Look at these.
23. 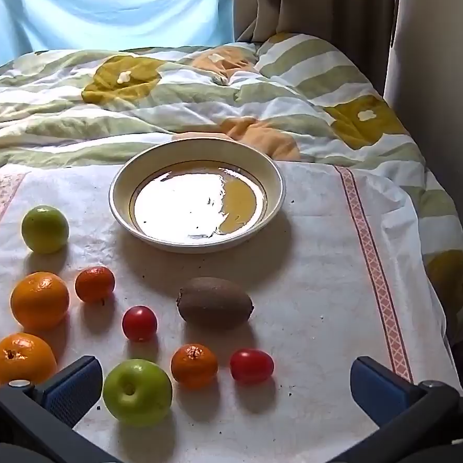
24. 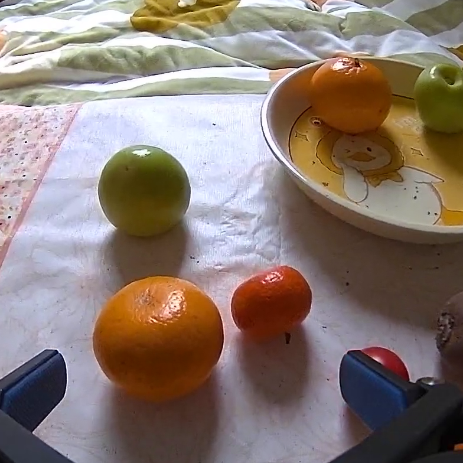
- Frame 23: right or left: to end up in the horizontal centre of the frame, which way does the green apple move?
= right
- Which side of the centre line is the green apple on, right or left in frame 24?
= left
